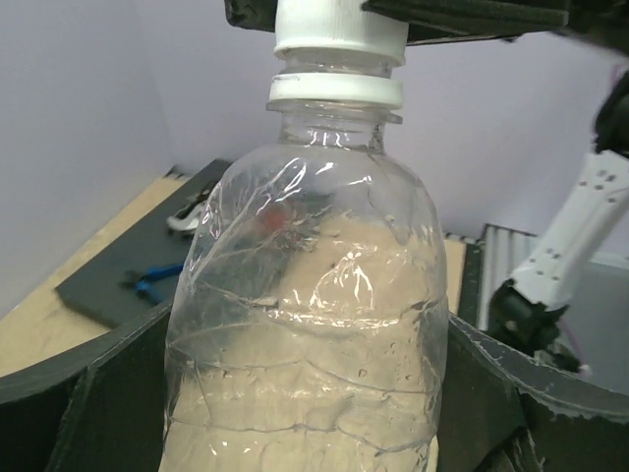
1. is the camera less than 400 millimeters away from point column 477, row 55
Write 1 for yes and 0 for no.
0
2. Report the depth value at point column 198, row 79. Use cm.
87.3 centimeters
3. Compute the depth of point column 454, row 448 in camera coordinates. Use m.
0.108 meters
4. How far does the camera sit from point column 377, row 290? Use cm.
9.9 centimeters
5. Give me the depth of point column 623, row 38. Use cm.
24.3 centimeters
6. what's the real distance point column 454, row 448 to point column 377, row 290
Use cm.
4.8 centimeters
